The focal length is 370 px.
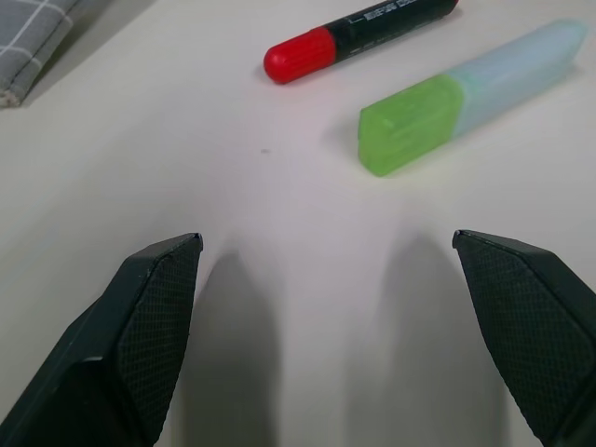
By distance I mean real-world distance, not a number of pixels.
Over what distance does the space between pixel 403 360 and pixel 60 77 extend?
191 millimetres

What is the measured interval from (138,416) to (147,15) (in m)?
0.22

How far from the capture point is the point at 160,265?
0.07 m

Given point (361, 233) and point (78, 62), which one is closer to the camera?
point (361, 233)

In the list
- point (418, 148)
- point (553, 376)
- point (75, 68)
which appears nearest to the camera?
point (553, 376)

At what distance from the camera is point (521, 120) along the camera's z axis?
5.64 inches

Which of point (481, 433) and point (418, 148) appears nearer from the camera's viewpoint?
point (481, 433)

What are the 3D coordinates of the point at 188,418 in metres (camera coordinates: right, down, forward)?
(-0.024, 0.045, 0.084)

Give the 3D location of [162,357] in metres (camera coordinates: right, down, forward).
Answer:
(-0.025, 0.026, 0.070)

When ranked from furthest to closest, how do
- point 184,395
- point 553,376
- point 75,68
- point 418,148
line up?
point 75,68, point 418,148, point 184,395, point 553,376

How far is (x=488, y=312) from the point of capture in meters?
0.08

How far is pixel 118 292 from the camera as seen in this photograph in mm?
65

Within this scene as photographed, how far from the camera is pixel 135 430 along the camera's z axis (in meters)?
0.06

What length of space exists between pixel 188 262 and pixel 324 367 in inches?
1.67

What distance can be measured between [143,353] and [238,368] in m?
0.03

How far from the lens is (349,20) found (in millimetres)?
160

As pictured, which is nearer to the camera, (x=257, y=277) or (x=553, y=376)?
(x=553, y=376)

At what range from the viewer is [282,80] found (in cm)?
15.5

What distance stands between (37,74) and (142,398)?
0.567 ft

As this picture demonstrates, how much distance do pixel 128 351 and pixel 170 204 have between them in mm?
70

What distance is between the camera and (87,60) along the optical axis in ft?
0.60

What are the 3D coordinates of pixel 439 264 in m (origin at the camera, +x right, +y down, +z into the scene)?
(0.042, 0.012, 0.107)

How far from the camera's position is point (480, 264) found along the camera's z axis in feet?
0.28
